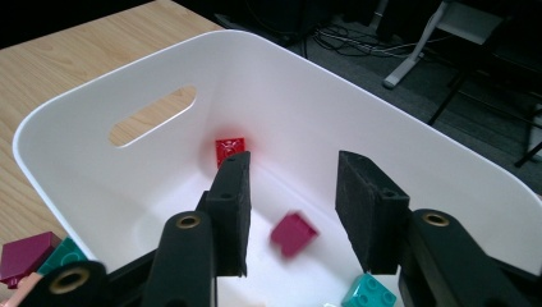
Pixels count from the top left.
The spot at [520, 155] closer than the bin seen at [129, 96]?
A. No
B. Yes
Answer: A. No
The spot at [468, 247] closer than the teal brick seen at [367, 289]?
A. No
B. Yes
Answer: B. Yes
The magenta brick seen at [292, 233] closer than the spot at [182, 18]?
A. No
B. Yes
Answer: B. Yes
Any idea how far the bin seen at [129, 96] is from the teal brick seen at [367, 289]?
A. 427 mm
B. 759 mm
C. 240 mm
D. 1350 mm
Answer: C. 240 mm
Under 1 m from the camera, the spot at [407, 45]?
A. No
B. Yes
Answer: A. No
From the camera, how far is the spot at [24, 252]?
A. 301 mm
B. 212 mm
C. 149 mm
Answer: B. 212 mm
